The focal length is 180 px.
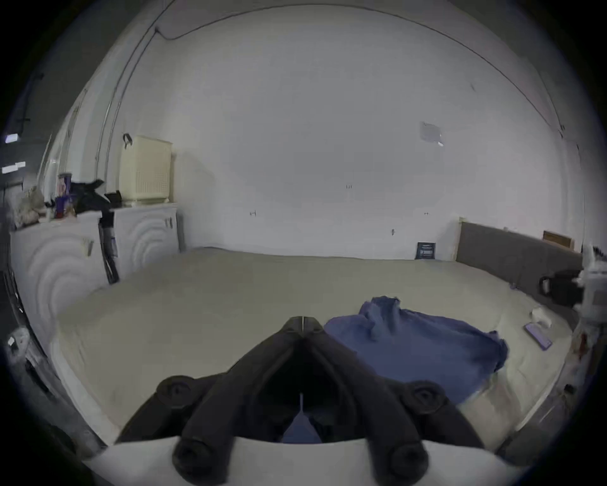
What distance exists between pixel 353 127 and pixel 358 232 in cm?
72.7

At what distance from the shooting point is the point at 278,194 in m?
1.150

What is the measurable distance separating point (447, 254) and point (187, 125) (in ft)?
7.783

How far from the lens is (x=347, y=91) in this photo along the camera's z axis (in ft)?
3.125

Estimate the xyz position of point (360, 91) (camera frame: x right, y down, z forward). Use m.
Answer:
(0.409, -1.089, 0.943)

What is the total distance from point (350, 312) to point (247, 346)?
1.048 ft

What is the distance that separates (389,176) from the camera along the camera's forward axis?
3.510 feet

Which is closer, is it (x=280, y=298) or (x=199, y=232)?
(x=280, y=298)

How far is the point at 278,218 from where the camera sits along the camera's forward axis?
46.52 inches

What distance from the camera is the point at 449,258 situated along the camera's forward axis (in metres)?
1.139

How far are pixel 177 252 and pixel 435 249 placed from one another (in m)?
1.954

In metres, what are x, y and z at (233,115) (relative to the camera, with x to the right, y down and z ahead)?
(-0.518, -0.950, 1.043)

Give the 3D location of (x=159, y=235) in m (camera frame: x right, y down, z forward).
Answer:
(-0.949, -0.055, 0.938)

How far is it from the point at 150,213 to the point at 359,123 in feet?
4.841

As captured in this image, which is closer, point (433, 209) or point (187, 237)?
point (433, 209)

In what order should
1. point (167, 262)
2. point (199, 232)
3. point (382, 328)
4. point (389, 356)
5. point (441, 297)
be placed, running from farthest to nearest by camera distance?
point (199, 232) > point (167, 262) > point (441, 297) > point (382, 328) > point (389, 356)

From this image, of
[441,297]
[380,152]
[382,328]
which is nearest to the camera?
[382,328]

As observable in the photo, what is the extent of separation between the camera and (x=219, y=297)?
1.844 feet

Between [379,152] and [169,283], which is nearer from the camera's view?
[169,283]

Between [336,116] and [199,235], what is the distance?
133.1 cm

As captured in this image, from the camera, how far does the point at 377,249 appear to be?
117.8 cm

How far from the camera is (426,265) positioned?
3.224 ft

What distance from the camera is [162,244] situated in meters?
0.972
